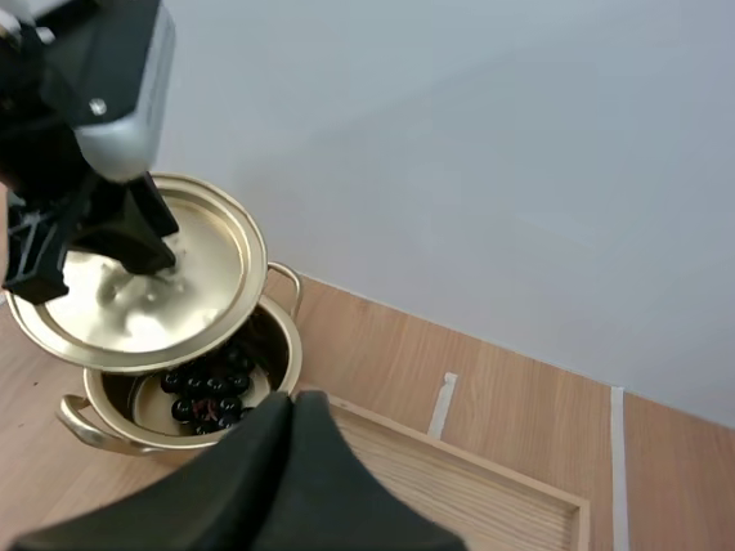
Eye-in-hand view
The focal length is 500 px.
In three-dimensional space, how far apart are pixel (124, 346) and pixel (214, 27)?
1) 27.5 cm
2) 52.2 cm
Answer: 1)
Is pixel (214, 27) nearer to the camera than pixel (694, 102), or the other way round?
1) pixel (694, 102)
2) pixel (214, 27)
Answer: 1)
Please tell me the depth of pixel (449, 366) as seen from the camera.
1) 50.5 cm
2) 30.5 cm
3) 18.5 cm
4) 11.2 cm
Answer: 1)
